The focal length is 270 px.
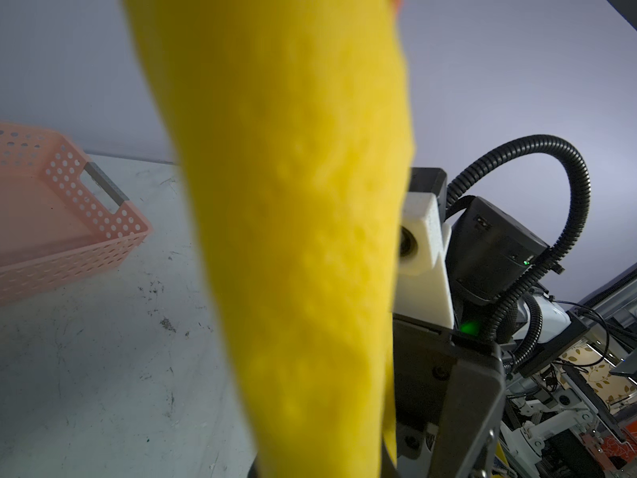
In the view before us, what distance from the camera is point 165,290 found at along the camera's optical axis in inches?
19.04

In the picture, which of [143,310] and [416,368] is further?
[143,310]

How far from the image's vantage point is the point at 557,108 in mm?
570

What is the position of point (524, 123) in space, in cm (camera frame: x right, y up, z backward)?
(48.2, 25.3, -59.5)

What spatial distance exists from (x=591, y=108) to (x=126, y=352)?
3.168ft

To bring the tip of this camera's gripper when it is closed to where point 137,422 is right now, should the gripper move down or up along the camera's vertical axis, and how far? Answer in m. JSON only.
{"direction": "down", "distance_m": 0.152}

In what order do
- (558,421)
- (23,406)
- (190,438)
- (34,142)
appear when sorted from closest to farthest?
(23,406)
(190,438)
(34,142)
(558,421)

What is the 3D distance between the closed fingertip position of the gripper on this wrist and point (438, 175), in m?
0.09

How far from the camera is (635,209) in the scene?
0.56 meters

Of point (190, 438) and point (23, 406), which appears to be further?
point (190, 438)

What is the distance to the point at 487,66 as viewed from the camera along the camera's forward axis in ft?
1.96

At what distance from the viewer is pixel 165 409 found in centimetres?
36.2

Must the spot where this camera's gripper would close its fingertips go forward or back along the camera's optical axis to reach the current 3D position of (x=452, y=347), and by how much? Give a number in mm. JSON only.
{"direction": "forward", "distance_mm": 37}

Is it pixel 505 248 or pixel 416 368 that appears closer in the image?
pixel 416 368

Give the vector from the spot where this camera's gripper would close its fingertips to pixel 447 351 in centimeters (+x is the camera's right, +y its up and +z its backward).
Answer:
(5.9, -0.2, -3.5)

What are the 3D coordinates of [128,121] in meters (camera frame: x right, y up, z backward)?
(-0.422, 0.246, -0.623)

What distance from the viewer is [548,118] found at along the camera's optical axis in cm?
57.9

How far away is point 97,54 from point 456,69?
73.3 cm

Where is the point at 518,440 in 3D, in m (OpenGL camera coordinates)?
(0.815, -0.763, -1.052)

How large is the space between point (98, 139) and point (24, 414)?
51.8 cm

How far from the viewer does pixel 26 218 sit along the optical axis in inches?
15.68

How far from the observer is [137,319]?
416mm

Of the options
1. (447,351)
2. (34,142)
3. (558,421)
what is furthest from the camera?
(558,421)

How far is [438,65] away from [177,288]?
0.73 m

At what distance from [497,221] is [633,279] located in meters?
0.71

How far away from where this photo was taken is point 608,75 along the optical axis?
53.3 centimetres

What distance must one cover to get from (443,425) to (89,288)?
18.62 inches
